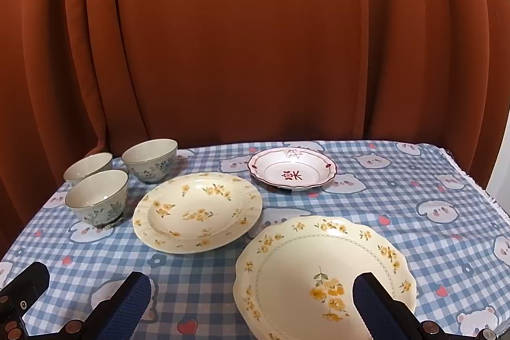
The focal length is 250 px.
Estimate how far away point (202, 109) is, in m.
0.586
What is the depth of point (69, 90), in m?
0.513
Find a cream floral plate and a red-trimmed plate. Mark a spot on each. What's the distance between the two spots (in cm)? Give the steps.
Cream floral plate: pixel (295, 274), depth ≈ 29.1 cm
Red-trimmed plate: pixel (287, 168), depth ≈ 51.8 cm
Offset in the image plane ≈ 16.5 cm
Depth offset = 51.8 - 29.1 = 22.7 cm
Straight-line distance = √(offset in the image plane² + depth offset²) = √(16.5² + 22.7²) = 28.1 cm
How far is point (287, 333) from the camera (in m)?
0.226
